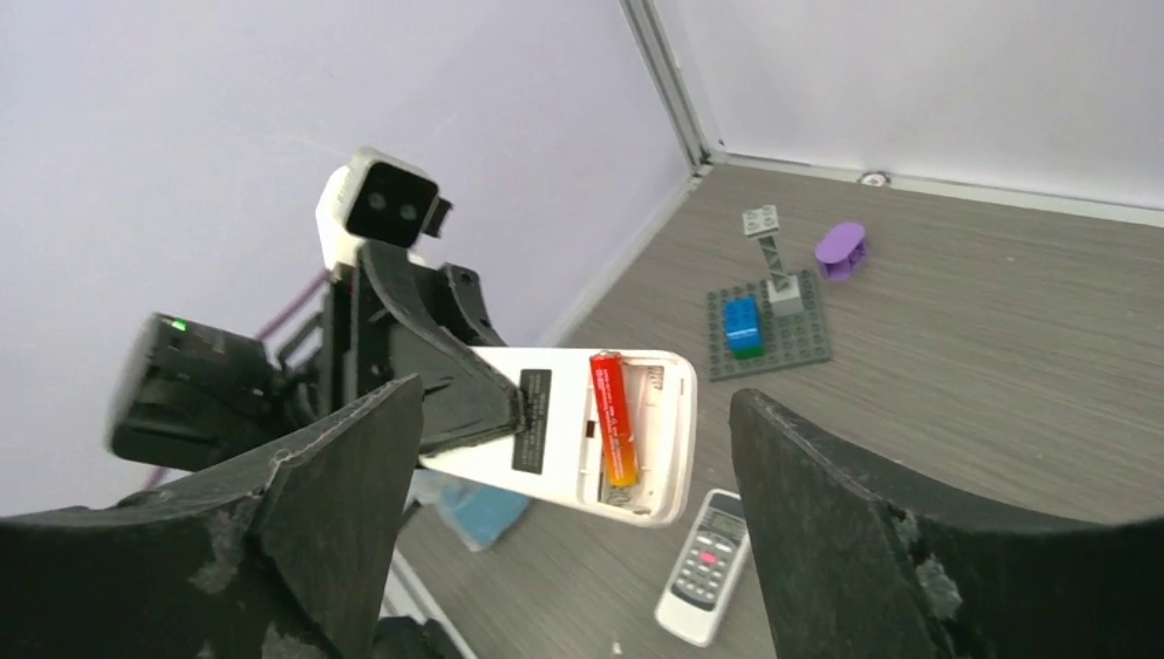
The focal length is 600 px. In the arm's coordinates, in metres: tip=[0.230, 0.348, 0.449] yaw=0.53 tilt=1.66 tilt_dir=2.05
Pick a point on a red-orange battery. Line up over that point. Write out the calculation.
Red-orange battery: pixel (619, 456)
Spot straight below the gripper: (647, 486)
Error right in the image ≈ -0.007 m
Error up in the image ≈ 0.009 m
Image right, in the arm's axes = (cos(yaw), sin(yaw)) = (cos(0.53), sin(0.53)) = (0.863, 0.506)
Image up, in the arm's axes = (-sin(yaw), cos(yaw)) = (-0.506, 0.863)
Move = error right × image right + error up × image up = -0.007 × (0.863, 0.506) + 0.009 × (-0.506, 0.863) = (-0.011, 0.004) m
Goal = tip + move = (0.230, 0.348) + (-0.011, 0.004) = (0.219, 0.352) m
Length of the move = √((-0.011)² + 0.004²) = 0.012 m
Lined up before moving (within 0.02 m)? 0.012 < 0.02, so yes
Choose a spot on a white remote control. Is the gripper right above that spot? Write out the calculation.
White remote control: pixel (704, 575)
Spot straight below the gripper: (647, 486)
Error right in the image ≈ -0.089 m (measured in the arm's xy plane; from this camera angle, the point appears right of the landing spot)
Error up in the image ≈ 0.124 m (measured in the arm's xy plane; from this camera angle, the point appears below the landing spot)
Image right, in the arm's axes = (cos(yaw), sin(yaw)) = (cos(0.53), sin(0.53)) = (0.863, 0.506)
Image up, in the arm's axes = (-sin(yaw), cos(yaw)) = (-0.506, 0.863)
Move = error right × image right + error up × image up = -0.089 × (0.863, 0.506) + 0.124 × (-0.506, 0.863) = (-0.140, 0.062) m
Goal = tip + move = (0.230, 0.348) + (-0.140, 0.062) = (0.090, 0.410) m
Length of the move = √((-0.140)² + 0.062²) = 0.153 m
Lined up (within 0.02 m)? 0.153 ≥ 0.02, so no
